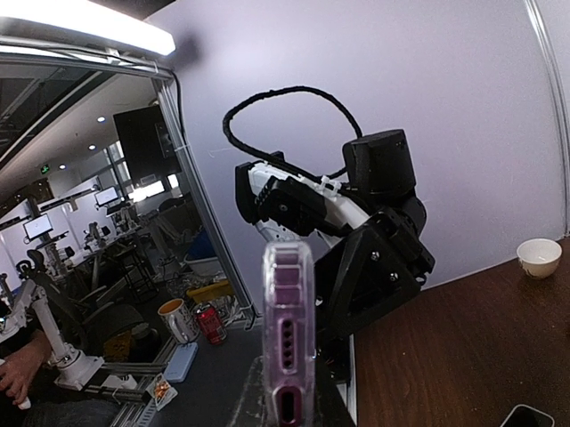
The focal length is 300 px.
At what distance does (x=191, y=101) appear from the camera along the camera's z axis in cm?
70.1

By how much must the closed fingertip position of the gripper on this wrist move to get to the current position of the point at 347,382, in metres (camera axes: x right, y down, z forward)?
(0.111, 0.276, 0.422)

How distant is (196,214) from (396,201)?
3.613 feet

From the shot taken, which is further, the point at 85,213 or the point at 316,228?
the point at 85,213

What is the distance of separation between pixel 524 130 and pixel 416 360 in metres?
0.63

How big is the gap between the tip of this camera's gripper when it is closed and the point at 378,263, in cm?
13.2

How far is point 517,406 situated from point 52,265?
362.2 cm

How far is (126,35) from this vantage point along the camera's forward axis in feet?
1.43

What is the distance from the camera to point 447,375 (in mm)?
433

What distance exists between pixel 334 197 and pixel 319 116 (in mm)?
474

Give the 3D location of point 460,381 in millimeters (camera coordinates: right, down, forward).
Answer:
(296, 294, 409)

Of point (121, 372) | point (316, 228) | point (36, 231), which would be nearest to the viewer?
point (316, 228)

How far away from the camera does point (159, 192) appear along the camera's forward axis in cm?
364.6

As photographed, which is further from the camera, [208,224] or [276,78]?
[208,224]

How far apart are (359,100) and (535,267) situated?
558 mm

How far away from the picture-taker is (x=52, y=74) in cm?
269.6

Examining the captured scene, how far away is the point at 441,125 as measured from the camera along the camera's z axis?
2.100ft

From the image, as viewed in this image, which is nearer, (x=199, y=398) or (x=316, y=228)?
(x=316, y=228)

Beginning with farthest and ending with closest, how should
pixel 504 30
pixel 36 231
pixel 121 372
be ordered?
pixel 36 231 > pixel 121 372 > pixel 504 30

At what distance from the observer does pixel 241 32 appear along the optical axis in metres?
0.63

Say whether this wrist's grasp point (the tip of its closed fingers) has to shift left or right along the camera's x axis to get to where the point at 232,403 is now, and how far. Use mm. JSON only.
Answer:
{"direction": "left", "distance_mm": 120}

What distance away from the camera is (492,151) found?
63.8 centimetres

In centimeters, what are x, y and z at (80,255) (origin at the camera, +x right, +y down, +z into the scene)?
(-256.5, 54.7, 308.8)

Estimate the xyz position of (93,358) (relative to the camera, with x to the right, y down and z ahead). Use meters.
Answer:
(-0.630, 0.471, 0.751)

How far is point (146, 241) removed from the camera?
3.77 metres

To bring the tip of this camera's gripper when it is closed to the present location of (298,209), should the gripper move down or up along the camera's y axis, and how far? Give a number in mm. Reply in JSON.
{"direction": "up", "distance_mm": 56}

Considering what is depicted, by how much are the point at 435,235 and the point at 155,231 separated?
1.17 metres
